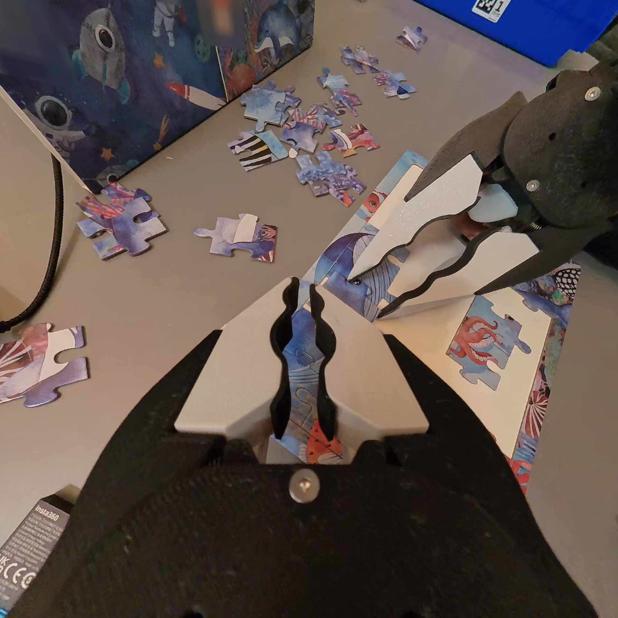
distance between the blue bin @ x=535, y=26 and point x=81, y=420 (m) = 0.681
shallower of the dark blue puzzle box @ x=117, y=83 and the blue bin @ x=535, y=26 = dark blue puzzle box
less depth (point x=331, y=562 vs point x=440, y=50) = point x=331, y=562
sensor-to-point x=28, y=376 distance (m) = 0.149
